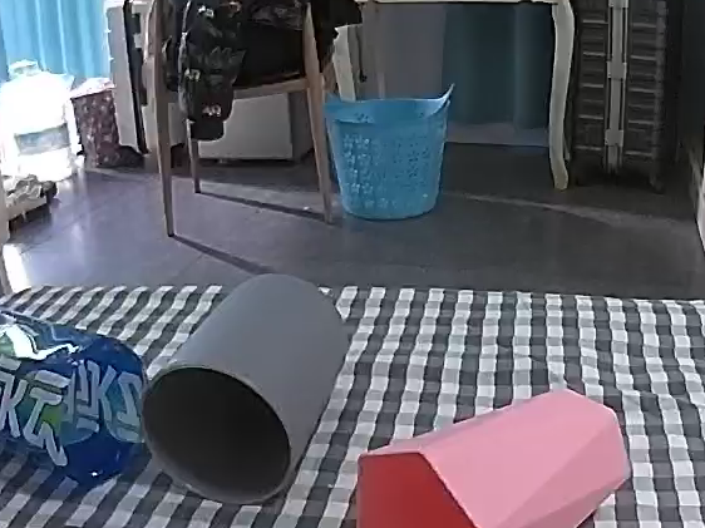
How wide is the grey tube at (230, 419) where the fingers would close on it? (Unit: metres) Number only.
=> 0.066
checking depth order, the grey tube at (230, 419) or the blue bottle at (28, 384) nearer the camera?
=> blue bottle
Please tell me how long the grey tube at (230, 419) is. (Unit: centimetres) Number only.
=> 10.9
